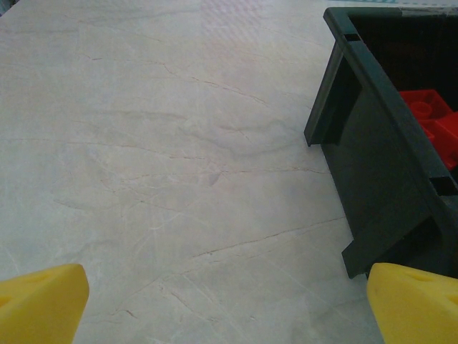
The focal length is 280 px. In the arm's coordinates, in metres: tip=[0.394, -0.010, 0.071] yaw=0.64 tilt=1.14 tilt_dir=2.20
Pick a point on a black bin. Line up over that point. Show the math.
Black bin: at (398, 190)
Going straight down, the gripper lands at: (222, 317)
Offset right in the image ≈ 0.069 m
Offset up in the image ≈ 0.034 m
Image right, in the arm's axes = (cos(yaw), sin(yaw)) = (cos(0.64), sin(0.64)) = (0.802, 0.597)
Image up, in the arm's axes = (-sin(yaw), cos(yaw)) = (-0.597, 0.802)
Move = offset right * image right + offset up * image up = 0.069 * (0.802, 0.597) + 0.034 * (-0.597, 0.802) = (0.035, 0.068) m
Goal = tip + move = (0.394, -0.010) + (0.035, 0.068) = (0.429, 0.058) m
Length of the move = sqrt(0.035^2 + 0.068^2) = 0.076 m
Lined up before moving (within 0.02 m)? 0.076 >= 0.02, so no
